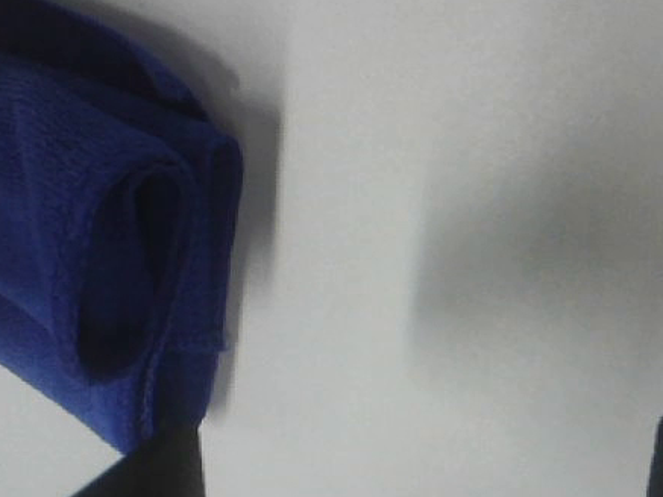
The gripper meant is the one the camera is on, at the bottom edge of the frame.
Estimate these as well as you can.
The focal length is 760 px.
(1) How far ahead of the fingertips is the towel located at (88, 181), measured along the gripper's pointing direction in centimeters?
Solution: 3 centimeters
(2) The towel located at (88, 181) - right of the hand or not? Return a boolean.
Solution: false
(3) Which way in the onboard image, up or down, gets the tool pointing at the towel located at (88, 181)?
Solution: up
